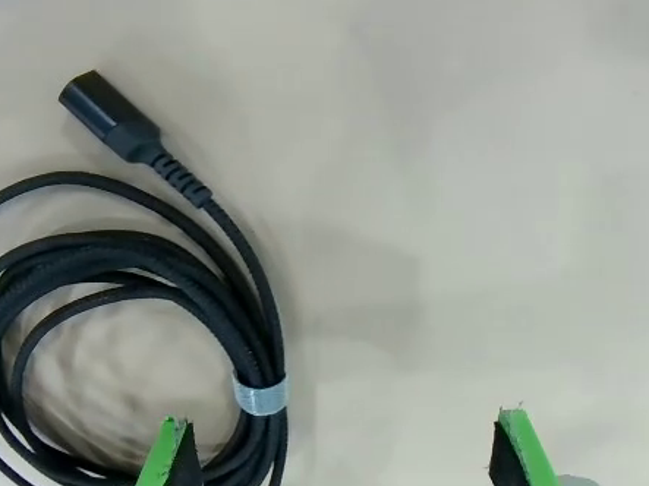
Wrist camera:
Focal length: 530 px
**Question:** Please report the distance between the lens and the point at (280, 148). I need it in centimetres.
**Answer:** 16.5 centimetres

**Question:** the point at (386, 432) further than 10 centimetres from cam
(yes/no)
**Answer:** Yes

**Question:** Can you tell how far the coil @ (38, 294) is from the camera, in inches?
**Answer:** 6.1 inches

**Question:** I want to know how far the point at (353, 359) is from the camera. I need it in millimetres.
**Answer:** 188 millimetres

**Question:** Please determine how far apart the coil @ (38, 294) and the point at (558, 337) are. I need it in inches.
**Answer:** 7.4 inches

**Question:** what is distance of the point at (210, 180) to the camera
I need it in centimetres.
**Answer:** 16.7 centimetres

